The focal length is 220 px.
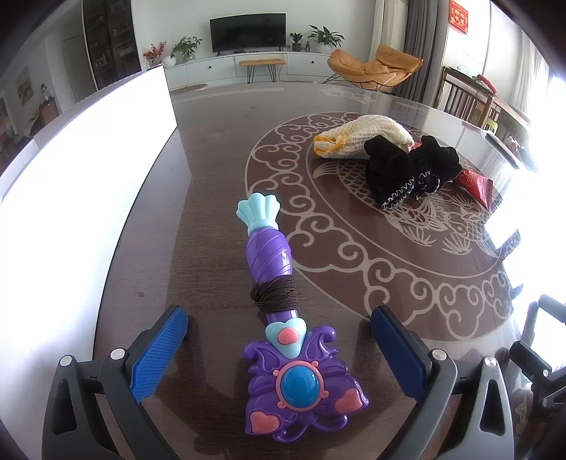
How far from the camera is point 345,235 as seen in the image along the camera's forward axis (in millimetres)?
146

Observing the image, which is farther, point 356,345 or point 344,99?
point 344,99

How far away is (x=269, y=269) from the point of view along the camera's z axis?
8.6 centimetres

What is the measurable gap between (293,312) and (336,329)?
42 millimetres

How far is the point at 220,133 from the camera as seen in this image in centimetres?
23.4

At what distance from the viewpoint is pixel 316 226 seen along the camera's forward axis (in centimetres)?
15.1

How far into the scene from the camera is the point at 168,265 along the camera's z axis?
133mm

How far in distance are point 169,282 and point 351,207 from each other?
14.2 cm

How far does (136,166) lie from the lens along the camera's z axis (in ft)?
0.562

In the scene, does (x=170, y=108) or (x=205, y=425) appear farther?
(x=170, y=108)

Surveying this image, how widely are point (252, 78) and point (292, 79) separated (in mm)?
466

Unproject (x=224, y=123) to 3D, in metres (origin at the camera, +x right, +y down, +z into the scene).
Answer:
(-0.072, -0.163, 0.252)

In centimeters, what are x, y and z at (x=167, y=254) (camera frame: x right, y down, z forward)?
(-7.7, 0.6, 13.8)

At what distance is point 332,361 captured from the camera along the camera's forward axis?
0.260 ft

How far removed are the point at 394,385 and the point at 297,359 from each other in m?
0.066

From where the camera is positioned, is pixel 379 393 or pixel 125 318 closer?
pixel 379 393

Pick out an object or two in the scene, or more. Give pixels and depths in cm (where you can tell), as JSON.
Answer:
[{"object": "red packet", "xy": [475, 186]}, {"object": "bright white panel", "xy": [70, 184]}, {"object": "purple toy wand", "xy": [279, 311], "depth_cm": 8.3}, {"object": "cream knitted pouch", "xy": [357, 139], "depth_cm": 16.6}]

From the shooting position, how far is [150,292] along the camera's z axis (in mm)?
122
